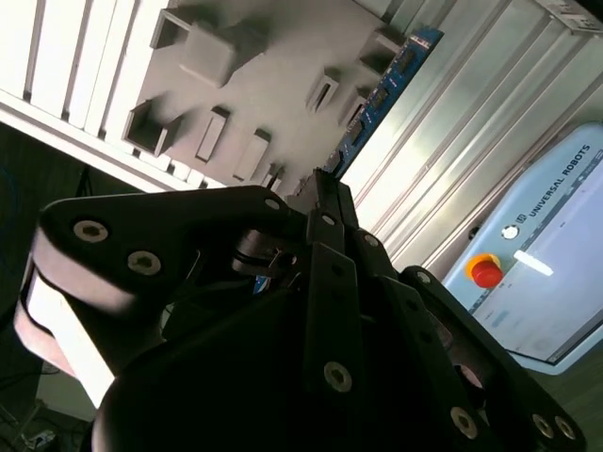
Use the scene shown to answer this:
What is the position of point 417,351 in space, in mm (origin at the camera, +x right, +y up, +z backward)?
(26, -28, -81)

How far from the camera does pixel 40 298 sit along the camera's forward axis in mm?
78

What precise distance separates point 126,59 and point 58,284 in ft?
1.151

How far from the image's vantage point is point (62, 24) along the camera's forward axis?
1.125ft

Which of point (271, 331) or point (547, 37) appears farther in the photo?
point (547, 37)

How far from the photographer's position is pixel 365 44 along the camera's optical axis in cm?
32.9

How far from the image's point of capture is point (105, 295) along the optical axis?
2.72 inches

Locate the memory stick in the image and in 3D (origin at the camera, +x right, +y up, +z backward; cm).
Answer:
[386, 89], at (3.8, 5.8, -16.2)

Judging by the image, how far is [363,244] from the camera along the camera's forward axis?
0.415 ft

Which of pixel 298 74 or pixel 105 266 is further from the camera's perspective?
pixel 298 74

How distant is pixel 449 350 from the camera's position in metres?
0.110

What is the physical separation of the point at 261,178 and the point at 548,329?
401mm

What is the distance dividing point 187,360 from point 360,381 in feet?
0.103

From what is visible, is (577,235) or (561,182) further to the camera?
(577,235)

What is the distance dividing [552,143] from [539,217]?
76 mm

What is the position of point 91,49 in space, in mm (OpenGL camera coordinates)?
(-199, 166, -353)

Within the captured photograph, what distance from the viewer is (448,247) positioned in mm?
441

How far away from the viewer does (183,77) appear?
1.162ft
